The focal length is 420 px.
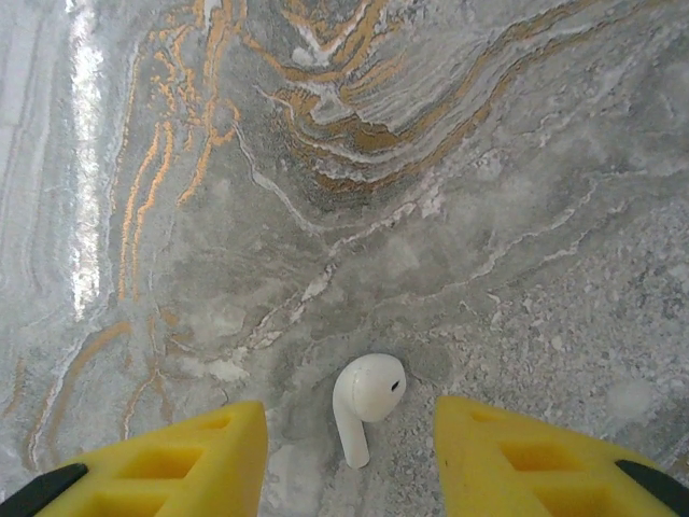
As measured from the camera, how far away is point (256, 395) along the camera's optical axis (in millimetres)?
108

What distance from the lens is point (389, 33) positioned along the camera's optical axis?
0.088 meters

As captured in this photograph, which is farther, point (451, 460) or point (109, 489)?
point (451, 460)

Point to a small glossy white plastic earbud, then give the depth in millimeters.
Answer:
[366,401], 105 millimeters

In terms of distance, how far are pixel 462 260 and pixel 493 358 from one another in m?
0.028

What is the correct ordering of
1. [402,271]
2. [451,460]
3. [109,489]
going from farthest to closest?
[402,271] > [451,460] > [109,489]

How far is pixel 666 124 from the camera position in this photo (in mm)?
93

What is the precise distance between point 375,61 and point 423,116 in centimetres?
1.6

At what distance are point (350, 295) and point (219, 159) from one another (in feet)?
0.143

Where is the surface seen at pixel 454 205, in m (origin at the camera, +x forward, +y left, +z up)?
(0.097, -0.025, 0.012)

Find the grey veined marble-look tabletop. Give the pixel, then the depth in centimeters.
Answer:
(322, 163), 9.5 centimeters

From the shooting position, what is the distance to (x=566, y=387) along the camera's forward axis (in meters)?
0.109

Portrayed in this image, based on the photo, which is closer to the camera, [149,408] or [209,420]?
[209,420]

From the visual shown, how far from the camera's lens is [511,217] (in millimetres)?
98

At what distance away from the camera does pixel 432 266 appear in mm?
101

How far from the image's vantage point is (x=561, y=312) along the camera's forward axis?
104mm

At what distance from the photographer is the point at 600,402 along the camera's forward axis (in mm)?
110

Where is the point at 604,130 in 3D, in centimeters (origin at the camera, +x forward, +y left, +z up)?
(9.4, -5.8, 2.9)

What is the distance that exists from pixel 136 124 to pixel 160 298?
41mm
